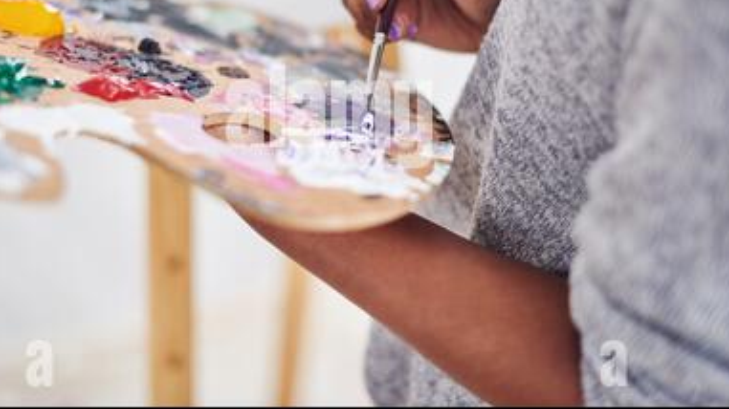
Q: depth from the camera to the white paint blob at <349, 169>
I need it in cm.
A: About 59.8 centimetres.
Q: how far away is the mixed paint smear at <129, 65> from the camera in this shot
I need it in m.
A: About 0.675 metres.
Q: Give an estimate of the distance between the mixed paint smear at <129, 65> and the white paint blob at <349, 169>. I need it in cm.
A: About 16.1 centimetres.
